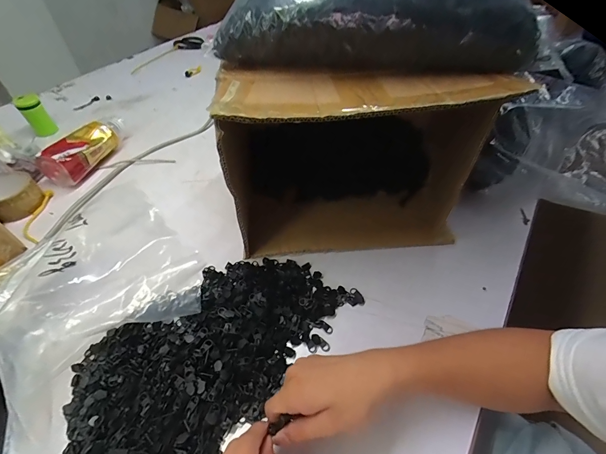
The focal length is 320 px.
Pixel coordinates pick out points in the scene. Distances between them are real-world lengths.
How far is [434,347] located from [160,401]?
307mm

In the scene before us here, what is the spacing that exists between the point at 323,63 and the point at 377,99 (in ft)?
0.36

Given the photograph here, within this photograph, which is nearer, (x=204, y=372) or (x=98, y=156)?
(x=204, y=372)

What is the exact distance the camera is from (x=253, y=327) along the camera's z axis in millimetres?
404

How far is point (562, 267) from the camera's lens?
1.765ft

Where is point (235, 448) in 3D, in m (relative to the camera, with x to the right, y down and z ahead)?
(-0.056, 0.185, 0.264)

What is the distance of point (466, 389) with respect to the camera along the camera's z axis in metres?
0.33

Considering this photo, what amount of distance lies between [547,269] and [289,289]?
458 mm

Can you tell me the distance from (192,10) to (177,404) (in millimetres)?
2524

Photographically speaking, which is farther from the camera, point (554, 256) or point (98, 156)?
point (98, 156)

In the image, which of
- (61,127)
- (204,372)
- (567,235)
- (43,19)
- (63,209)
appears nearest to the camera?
(204,372)

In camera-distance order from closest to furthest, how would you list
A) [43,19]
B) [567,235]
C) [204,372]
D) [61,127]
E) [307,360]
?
[307,360], [204,372], [567,235], [61,127], [43,19]

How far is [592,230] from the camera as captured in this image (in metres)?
0.49

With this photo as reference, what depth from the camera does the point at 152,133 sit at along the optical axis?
0.78 m

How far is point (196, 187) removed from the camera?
2.068 feet

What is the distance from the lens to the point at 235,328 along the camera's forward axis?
40.3 centimetres

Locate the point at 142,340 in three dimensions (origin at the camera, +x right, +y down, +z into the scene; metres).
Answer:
(-0.204, 0.144, 0.401)

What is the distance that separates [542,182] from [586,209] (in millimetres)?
74

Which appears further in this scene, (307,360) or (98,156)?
(98,156)

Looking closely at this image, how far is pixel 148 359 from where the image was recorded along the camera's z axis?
0.38 meters

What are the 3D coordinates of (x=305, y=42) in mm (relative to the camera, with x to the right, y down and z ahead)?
(3, -217, 371)

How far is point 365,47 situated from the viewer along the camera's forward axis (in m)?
0.37

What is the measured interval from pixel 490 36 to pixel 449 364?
1.227 ft
